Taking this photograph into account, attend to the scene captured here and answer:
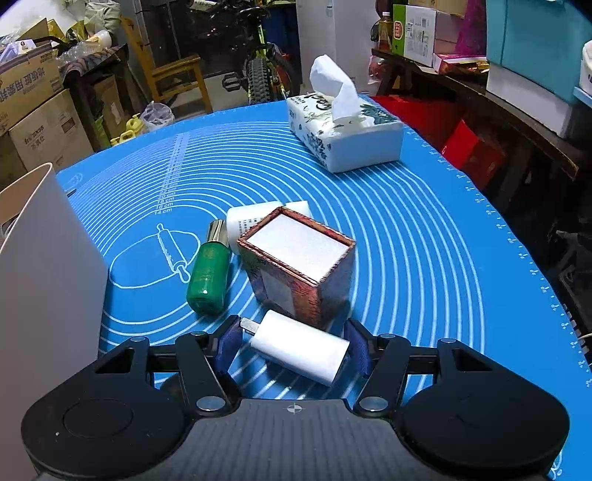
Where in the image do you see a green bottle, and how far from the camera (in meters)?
[207,274], 0.186 meters

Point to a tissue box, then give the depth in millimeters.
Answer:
(344, 137), 251 millimeters

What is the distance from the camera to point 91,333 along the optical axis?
16.1cm

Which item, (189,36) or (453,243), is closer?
(453,243)

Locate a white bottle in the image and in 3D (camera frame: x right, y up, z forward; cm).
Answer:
(246, 218), at (-3.4, 3.0, 19.6)

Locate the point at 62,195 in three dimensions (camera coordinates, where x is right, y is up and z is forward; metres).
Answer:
(-0.172, 0.048, 0.148)

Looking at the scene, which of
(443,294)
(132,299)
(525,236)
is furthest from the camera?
(525,236)

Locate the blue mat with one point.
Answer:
[426, 241]

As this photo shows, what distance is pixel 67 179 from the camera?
15.37 inches

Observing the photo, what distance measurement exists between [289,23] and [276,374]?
2.08 metres

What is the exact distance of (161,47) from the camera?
70.31 inches

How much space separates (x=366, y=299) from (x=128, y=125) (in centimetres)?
167.1

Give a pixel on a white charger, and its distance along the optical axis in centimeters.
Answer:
[300, 348], 11.8 centimeters

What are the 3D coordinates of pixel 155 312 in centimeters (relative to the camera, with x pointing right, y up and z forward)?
(-10.7, -4.0, 19.4)

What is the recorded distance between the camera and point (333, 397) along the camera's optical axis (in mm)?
147

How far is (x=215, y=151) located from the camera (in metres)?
0.34

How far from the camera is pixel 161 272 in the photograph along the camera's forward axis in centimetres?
22.0

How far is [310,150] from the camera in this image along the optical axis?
30.6 centimetres

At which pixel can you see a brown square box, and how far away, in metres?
(300,259), 0.141 metres

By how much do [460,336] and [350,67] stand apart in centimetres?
137.4

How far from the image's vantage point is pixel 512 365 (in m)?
0.14

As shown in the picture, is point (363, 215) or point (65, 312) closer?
point (65, 312)

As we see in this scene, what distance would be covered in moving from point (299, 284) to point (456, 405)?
0.312 feet
